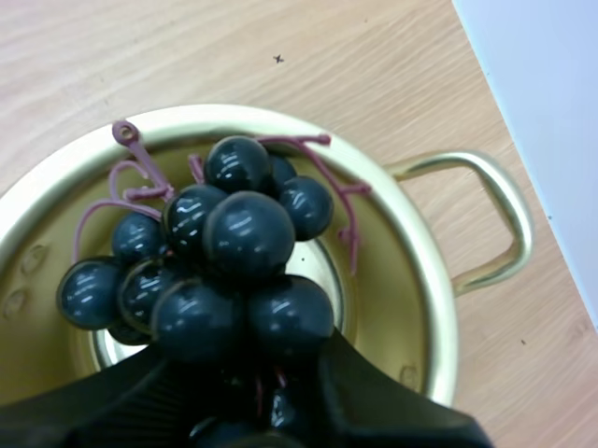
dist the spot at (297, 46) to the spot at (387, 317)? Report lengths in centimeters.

approximately 15.0 centimeters

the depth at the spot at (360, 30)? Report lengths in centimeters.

approximately 20.7 centimeters

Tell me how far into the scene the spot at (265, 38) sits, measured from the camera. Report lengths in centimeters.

approximately 19.5 centimeters

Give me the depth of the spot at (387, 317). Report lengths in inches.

approximately 6.1 inches

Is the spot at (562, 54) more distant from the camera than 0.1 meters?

yes

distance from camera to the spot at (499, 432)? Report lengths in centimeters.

approximately 22.0 centimeters

